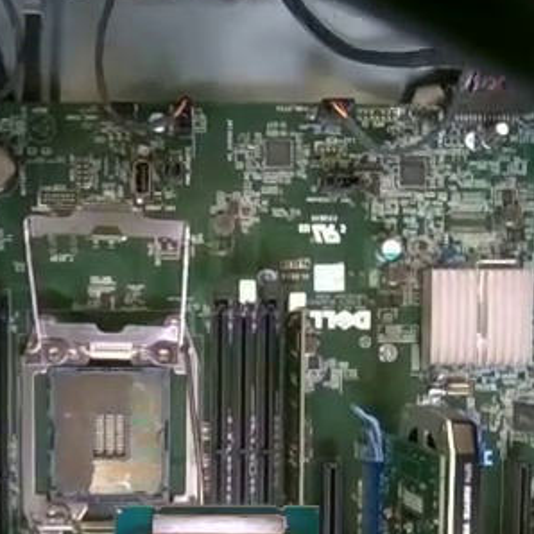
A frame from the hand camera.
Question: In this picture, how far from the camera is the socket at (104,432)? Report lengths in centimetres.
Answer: It's roughly 30.5 centimetres from the lens.

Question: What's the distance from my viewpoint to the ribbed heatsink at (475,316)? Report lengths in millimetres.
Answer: I'd say 295 millimetres.

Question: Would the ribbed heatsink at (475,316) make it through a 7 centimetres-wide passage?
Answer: Yes.

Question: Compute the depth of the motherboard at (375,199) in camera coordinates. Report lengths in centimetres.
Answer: That's 30.4 centimetres.

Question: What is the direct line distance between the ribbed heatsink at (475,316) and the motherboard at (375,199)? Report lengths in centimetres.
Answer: About 6.5 centimetres.

